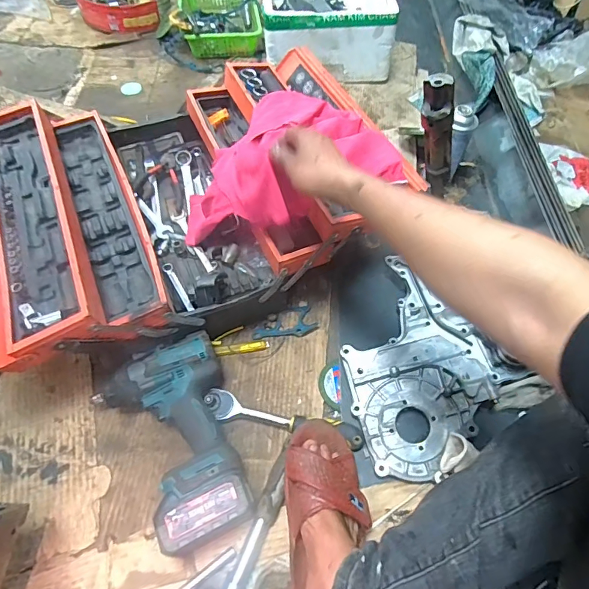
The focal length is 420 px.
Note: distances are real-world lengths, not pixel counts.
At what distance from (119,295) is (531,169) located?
0.792 m

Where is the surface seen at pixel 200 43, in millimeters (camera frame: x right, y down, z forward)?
(-251, -679, 1111)

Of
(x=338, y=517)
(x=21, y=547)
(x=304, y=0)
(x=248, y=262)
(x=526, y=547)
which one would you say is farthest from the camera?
(x=304, y=0)

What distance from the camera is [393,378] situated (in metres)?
0.653

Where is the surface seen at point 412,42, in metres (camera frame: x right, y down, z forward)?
(0.358, -0.762, 1.200)

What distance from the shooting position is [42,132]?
0.696 metres

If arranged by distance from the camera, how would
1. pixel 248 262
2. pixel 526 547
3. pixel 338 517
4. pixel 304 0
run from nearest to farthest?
1. pixel 526 547
2. pixel 338 517
3. pixel 248 262
4. pixel 304 0

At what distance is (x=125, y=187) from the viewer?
2.314 ft

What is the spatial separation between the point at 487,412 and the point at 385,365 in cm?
17.4

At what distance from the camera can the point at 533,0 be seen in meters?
1.246

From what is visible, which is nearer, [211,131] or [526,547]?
[526,547]

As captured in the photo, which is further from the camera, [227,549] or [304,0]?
[304,0]

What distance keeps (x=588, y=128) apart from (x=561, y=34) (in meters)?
0.368

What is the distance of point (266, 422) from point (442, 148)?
1.644 feet

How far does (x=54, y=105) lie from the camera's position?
1028mm

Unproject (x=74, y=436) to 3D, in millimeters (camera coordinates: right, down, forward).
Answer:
(-315, 203, 645)

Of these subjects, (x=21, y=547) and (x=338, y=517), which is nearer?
(x=338, y=517)

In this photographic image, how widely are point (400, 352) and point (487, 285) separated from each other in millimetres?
358

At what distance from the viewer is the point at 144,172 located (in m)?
0.855

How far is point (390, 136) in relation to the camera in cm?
97.9

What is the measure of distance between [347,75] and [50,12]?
2.969 feet

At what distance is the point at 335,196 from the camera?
0.447 meters

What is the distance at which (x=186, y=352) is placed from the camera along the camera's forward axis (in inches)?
25.39
